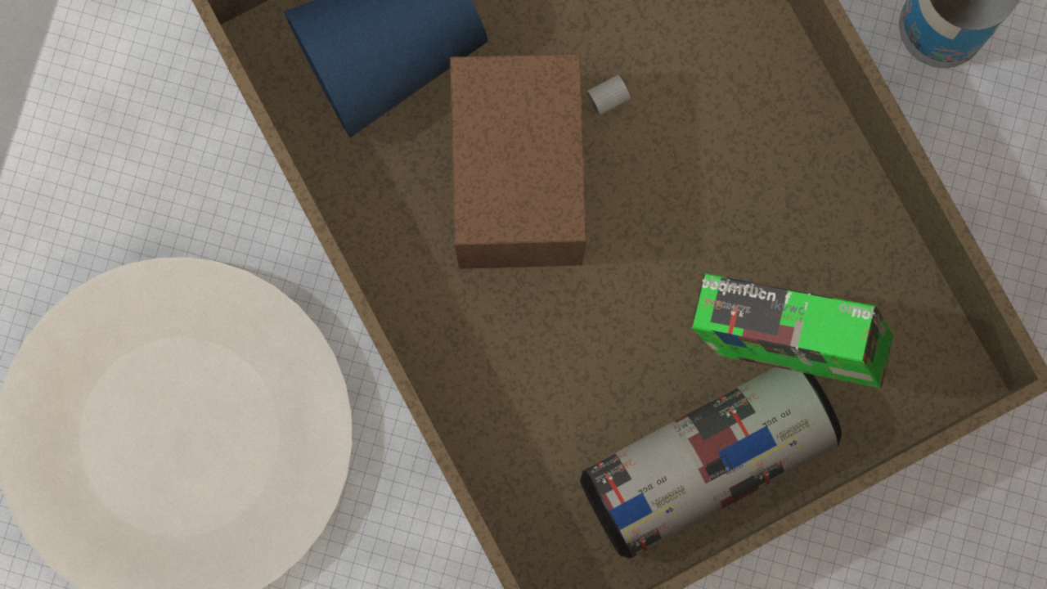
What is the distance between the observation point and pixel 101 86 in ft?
4.16

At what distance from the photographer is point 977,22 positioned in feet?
3.83

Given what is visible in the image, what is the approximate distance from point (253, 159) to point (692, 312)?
257mm

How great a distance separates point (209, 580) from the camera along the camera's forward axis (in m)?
1.22

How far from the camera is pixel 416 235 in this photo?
125.4 centimetres

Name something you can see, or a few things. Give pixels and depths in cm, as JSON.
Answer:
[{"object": "plate", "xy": [173, 430], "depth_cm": 123.8}, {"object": "cup", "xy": [381, 49], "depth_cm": 119.6}]

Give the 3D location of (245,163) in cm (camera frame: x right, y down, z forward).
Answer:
(-15.4, -7.3, 126.2)

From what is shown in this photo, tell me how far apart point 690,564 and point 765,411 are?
10.1 centimetres

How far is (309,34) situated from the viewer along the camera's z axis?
119.3cm

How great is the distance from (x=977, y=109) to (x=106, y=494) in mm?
524

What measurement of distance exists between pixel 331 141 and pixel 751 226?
237mm

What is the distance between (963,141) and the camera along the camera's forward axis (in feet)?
4.15

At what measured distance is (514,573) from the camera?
1.23 m

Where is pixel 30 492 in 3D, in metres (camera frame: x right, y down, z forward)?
(-0.264, 0.106, 1.219)

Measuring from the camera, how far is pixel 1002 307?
117.6 centimetres
